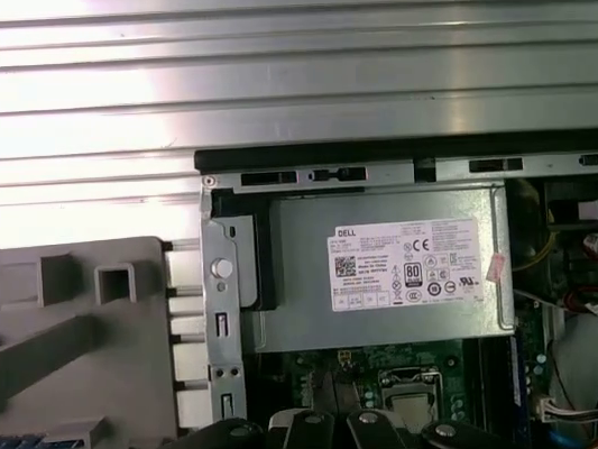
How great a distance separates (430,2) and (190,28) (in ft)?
0.690

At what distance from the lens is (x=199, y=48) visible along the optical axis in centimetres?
37.9

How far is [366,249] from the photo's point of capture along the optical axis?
8.89 inches

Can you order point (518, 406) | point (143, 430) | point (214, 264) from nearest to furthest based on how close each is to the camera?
1. point (214, 264)
2. point (518, 406)
3. point (143, 430)

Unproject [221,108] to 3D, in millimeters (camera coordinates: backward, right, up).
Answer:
(-380, -66, 100)

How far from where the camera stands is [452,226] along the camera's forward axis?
22.6cm

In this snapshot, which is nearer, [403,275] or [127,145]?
[403,275]

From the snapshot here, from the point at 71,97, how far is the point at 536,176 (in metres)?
0.363

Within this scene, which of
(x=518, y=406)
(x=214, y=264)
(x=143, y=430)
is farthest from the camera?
(x=143, y=430)

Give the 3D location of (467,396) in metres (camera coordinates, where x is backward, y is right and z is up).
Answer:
(-0.367, 0.139, -0.143)

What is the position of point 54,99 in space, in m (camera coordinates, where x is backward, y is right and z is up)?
(-0.379, -0.210, 0.107)

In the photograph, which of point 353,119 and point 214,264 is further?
point 353,119

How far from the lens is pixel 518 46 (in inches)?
15.02

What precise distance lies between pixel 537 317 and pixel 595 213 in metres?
0.167

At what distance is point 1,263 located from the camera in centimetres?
37.2

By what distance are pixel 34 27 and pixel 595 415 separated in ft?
1.792

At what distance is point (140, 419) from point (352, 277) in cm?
25.5

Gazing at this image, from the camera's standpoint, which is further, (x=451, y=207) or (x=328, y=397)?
(x=328, y=397)

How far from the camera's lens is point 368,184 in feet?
0.712

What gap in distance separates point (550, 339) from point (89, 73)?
457mm

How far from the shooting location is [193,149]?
379 millimetres

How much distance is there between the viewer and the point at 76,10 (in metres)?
0.379

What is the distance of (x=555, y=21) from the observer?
382mm
